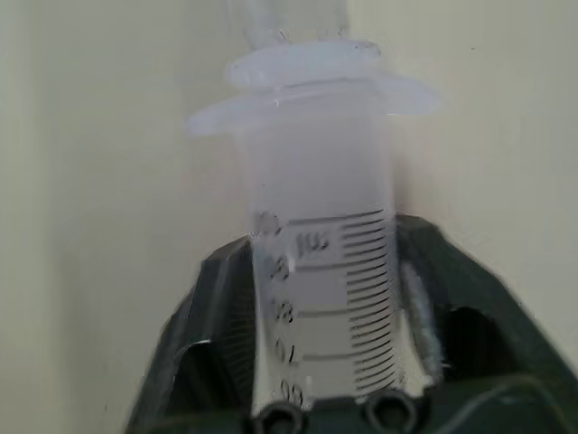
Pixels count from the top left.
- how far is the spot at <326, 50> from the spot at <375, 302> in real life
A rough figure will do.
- 6cm
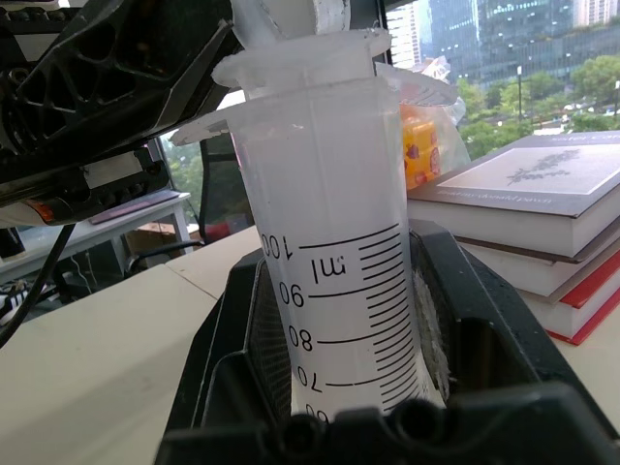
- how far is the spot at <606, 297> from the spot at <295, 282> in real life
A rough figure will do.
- 34cm
